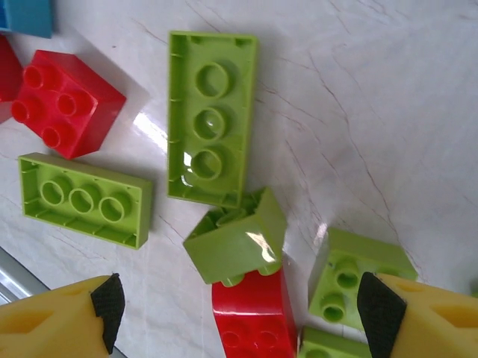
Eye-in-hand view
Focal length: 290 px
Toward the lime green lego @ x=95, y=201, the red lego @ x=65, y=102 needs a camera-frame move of 0 centimeters right, 4 centimeters down and 2 centimeters forward.
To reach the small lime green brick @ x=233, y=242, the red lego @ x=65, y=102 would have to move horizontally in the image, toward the right.
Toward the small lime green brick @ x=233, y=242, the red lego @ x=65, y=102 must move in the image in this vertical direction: down.
